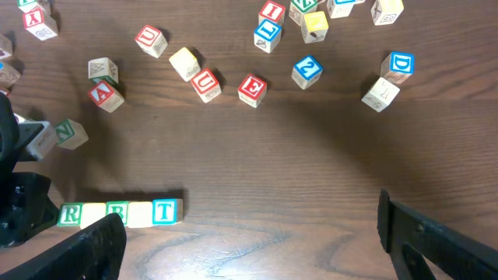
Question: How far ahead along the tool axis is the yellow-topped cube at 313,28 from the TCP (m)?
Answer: ~0.324 m

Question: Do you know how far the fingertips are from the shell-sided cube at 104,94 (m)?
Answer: ~0.338 m

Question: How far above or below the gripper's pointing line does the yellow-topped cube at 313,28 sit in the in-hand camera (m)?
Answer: up: 0.066 m

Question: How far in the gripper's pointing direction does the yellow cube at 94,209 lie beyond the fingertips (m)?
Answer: ~0.175 m

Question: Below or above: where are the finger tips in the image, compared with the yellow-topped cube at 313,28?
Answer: below

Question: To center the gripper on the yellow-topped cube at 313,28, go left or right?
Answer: right

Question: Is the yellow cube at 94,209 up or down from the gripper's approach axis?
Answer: down

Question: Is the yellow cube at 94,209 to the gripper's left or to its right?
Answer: left

